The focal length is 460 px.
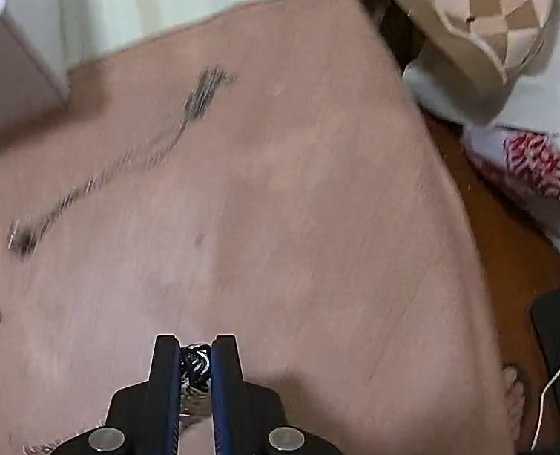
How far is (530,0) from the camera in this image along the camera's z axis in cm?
48.5

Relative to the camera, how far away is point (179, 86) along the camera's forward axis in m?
0.209

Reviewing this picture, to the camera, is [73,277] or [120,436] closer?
[120,436]

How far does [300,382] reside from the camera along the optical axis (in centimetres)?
16.0

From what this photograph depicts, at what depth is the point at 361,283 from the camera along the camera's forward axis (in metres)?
0.172

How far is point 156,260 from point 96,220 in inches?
1.36

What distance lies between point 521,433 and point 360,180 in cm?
53.6

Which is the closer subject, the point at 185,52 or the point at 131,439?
the point at 131,439

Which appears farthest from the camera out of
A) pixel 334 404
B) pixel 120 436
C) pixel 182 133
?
pixel 182 133

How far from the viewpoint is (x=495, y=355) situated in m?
0.170

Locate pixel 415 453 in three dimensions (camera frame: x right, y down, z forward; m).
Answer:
(0.053, 0.081, 0.148)

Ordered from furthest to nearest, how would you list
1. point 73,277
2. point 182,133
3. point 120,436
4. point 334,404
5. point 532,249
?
point 532,249 → point 182,133 → point 73,277 → point 334,404 → point 120,436

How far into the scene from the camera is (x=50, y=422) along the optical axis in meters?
0.156

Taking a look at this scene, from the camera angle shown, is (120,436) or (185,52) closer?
(120,436)

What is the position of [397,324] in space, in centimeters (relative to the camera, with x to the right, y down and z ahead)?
(4.5, 3.6, 16.6)

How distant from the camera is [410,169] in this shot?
188 mm

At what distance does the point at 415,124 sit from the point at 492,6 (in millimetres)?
465

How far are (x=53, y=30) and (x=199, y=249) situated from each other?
0.151 m

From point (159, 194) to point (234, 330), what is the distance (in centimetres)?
6.7

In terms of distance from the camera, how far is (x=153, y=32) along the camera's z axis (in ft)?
0.734

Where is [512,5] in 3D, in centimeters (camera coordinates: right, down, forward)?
(32.3, -28.7, 50.0)

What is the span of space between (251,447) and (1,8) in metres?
0.183

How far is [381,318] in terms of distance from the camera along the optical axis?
16.7 cm
